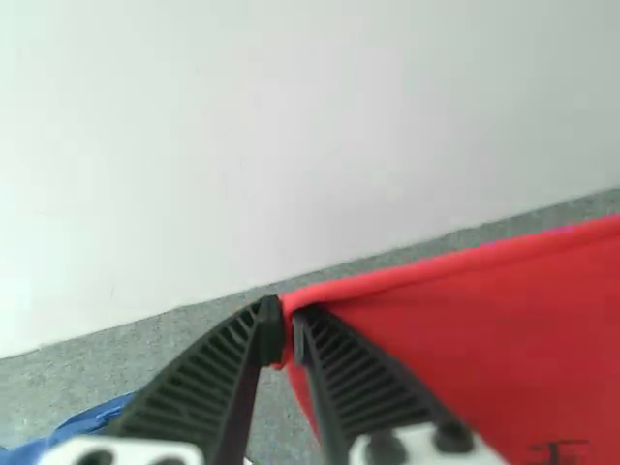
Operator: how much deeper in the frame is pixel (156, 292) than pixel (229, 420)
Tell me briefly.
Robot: Pixel (156, 292) is farther from the camera than pixel (229, 420) by 0.508 metres.
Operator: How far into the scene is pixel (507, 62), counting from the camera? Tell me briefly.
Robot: Measured from the camera, pixel (507, 62) is 0.527 metres away.
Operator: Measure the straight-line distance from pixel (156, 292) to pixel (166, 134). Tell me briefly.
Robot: The Euclidean distance from pixel (156, 292) to pixel (166, 134) measures 0.223 metres.
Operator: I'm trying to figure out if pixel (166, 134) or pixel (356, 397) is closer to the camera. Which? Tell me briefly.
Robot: Between pixel (166, 134) and pixel (356, 397), the one that comes first in depth is pixel (356, 397).
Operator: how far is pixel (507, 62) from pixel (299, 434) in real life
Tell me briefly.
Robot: Straight-line distance, pixel (299, 434) to pixel (507, 62): 0.483 metres.
